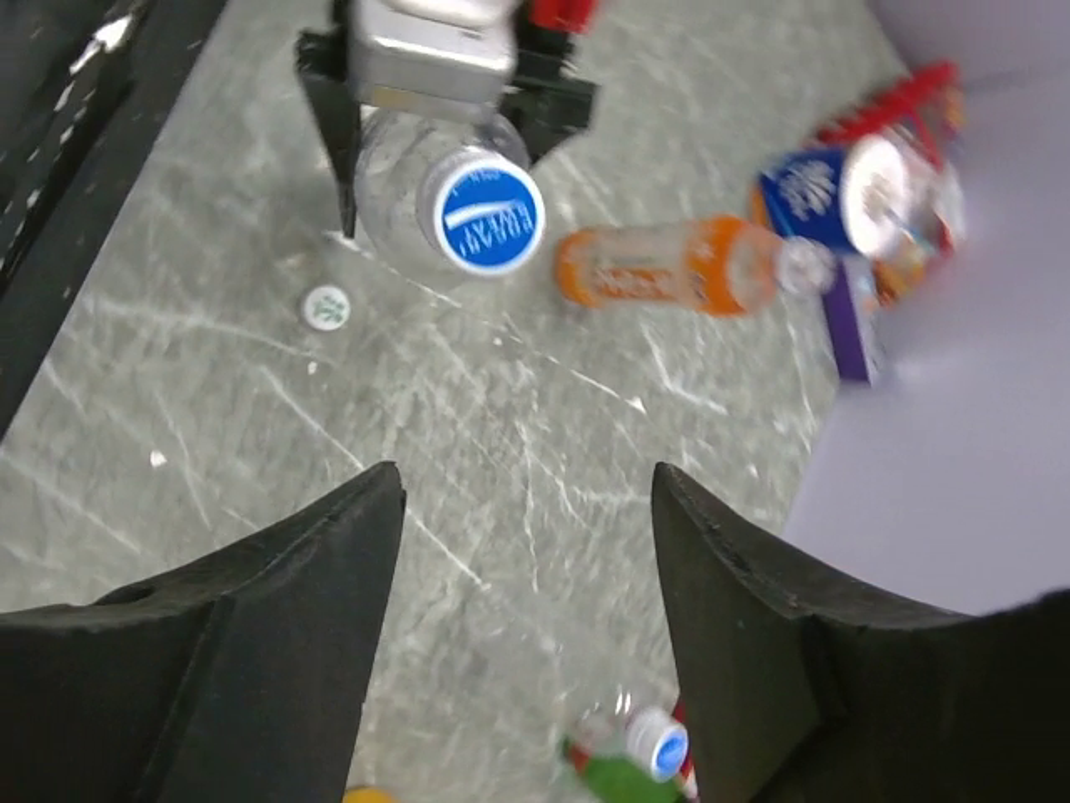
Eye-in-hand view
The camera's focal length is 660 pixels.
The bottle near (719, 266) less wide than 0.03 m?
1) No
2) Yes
1) No
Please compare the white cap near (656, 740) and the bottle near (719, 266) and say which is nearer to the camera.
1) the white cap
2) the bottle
2) the bottle
